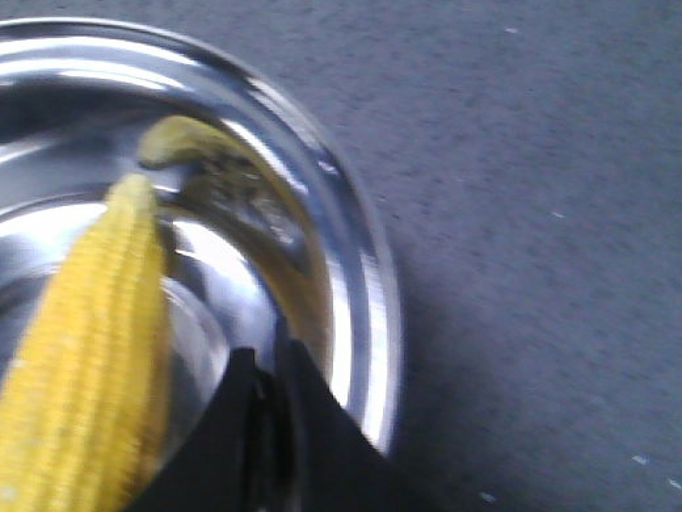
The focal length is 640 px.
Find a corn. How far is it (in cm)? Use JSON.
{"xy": [76, 420], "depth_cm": 20.2}
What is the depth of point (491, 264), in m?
0.33
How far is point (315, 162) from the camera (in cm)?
19.5
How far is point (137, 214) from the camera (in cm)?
25.1
